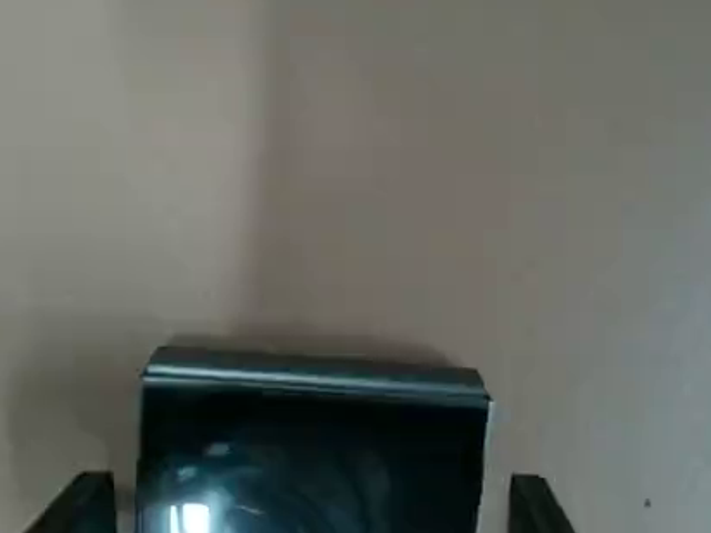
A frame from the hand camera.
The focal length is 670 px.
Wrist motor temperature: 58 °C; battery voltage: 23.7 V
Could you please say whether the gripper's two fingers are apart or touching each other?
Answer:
The two fingers are apart.
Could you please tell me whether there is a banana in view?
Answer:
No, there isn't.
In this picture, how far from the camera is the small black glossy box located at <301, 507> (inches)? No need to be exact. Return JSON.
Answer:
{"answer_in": 5}
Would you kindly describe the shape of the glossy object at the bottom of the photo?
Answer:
It looks roughly rectangular, with a rounded edge along its top.
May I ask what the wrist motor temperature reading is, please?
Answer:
58 °C
